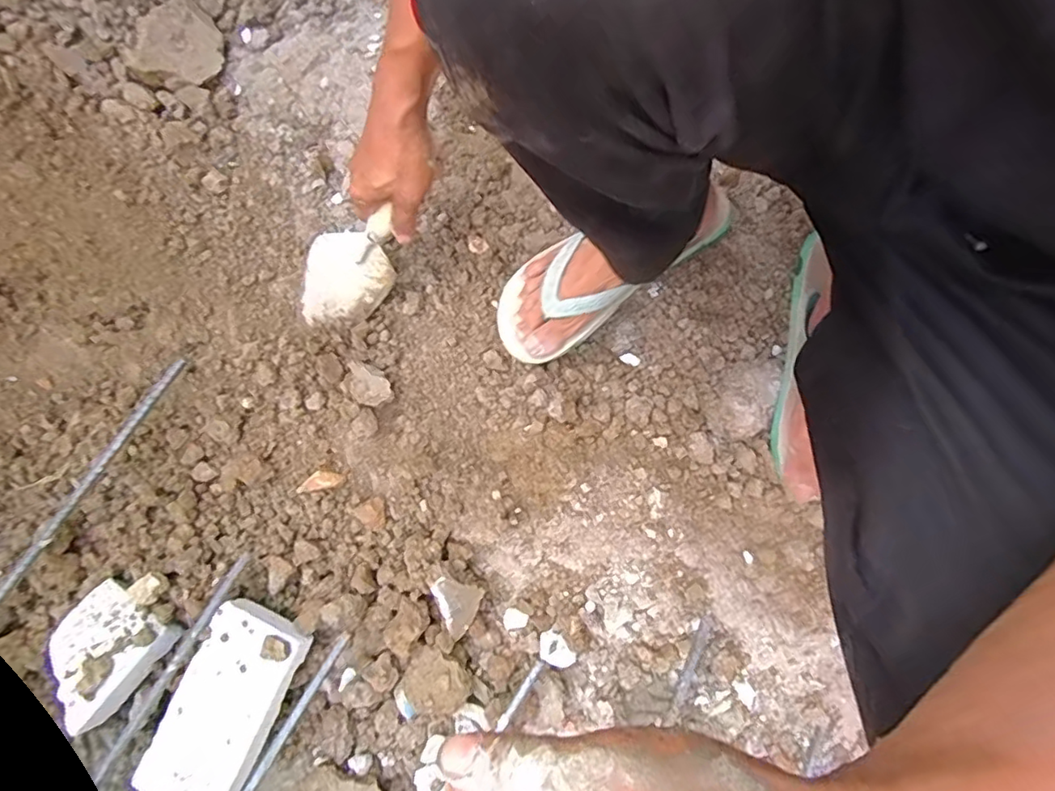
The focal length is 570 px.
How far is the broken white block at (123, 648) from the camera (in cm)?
62.0
